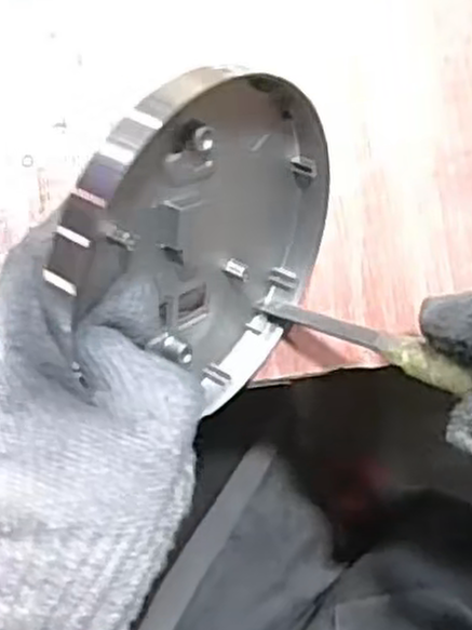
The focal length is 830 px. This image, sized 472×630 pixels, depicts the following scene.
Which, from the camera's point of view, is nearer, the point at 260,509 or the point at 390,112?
the point at 390,112

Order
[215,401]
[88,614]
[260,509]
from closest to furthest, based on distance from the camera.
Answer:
[88,614] < [215,401] < [260,509]

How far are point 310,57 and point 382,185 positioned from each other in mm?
64

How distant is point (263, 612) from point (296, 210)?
0.215 metres

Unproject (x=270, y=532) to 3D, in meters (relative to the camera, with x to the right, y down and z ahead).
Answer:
(0.018, 0.117, 0.467)

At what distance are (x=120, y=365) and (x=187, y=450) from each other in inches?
1.49

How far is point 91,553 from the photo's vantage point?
0.843ft

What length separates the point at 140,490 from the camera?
26.0 cm

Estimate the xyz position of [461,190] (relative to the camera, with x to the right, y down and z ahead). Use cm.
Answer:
(9.7, -5.4, 36.9)

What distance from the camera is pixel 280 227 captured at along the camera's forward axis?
35.3cm

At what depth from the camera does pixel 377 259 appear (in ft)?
1.205

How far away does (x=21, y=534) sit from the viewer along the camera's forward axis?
254 mm

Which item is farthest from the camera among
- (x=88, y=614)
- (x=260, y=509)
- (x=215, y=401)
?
(x=260, y=509)

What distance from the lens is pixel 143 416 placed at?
261 millimetres

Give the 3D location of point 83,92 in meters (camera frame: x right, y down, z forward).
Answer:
(-0.068, -0.099, 0.360)

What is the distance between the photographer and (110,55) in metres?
0.360

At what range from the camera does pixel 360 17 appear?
36.4cm

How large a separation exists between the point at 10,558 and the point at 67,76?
0.207 meters

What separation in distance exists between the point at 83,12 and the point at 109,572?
0.772ft

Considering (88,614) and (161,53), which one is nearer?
(88,614)

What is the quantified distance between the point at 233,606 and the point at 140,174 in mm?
255

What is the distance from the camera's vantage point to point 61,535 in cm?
25.4

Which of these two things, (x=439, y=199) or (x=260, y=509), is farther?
(x=260, y=509)
